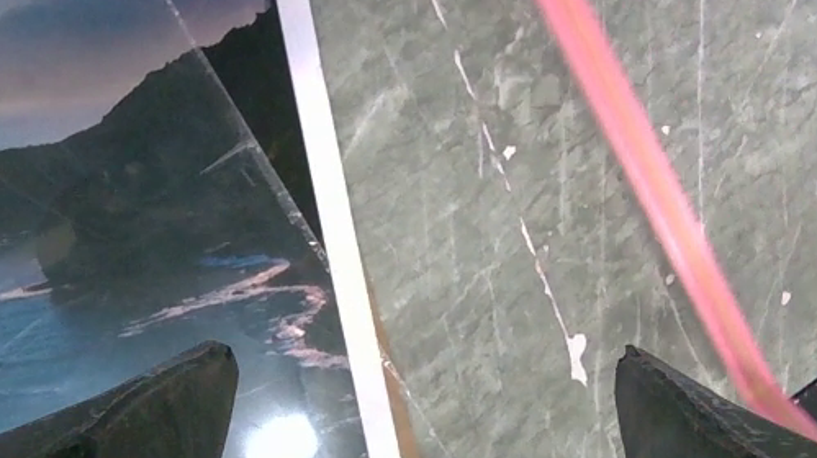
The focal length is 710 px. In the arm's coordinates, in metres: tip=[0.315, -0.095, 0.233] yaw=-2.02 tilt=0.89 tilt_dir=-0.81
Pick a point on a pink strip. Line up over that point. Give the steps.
Pink strip: at (680, 228)
Spot straight below the gripper: (262, 278)
Gap right in the image ≈ 0.264 m
Gap up in the image ≈ 0.027 m
Image right, in the arm's axes = (cos(yaw), sin(yaw)) = (cos(-2.02), sin(-2.02)) = (-0.434, -0.901)
Image up, in the arm's axes = (-sin(yaw), cos(yaw)) = (0.901, -0.434)
Move = gap right × image right + gap up × image up = 0.264 × (-0.434, -0.901) + 0.027 × (0.901, -0.434) = (-0.090, -0.250) m
Target = tip + move = (0.315, -0.095) + (-0.090, -0.250) = (0.225, -0.345) m
Length of the move = √((-0.090)² + (-0.250)²) = 0.266 m
Lined up before the move (within 0.02 m)? 0.266 ≥ 0.02, so no
